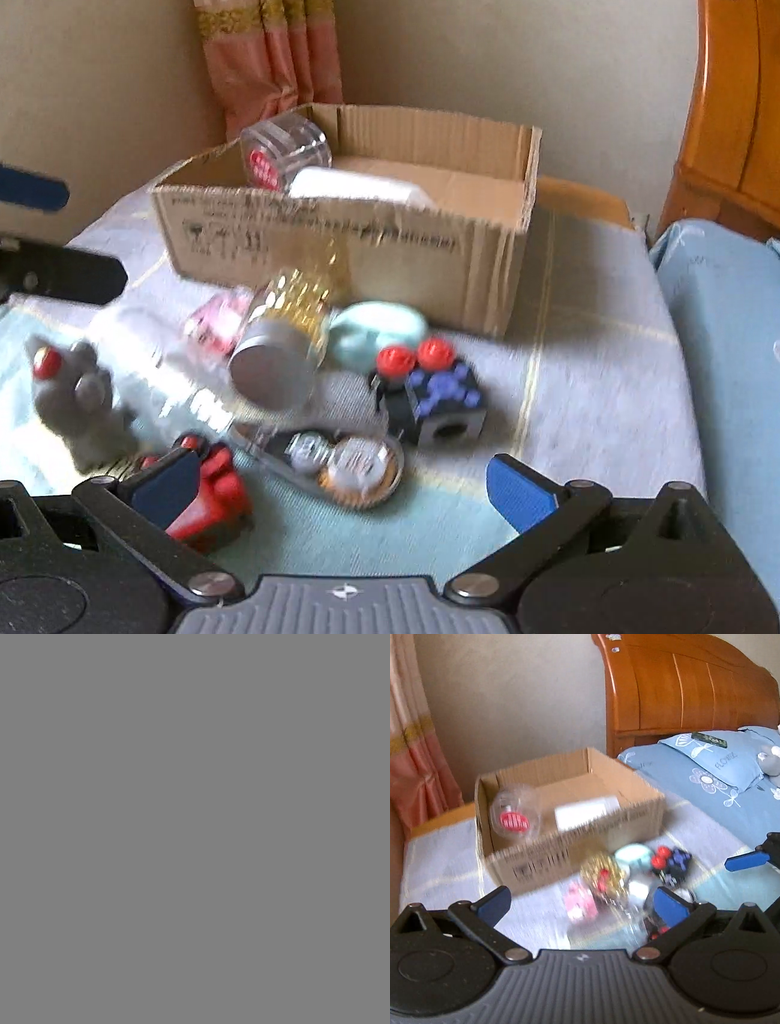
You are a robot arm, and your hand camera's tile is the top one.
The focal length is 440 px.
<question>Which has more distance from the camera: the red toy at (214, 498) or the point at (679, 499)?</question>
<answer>the red toy at (214, 498)</answer>
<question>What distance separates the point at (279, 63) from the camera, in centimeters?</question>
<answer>around 67.2 cm</answer>
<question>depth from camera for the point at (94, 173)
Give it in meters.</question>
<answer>around 0.583 m</answer>
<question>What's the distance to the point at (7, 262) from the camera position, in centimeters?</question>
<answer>around 8.8 cm</answer>
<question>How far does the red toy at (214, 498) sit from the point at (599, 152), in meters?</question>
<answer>around 0.981 m</answer>
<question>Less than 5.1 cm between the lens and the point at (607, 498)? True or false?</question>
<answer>false</answer>
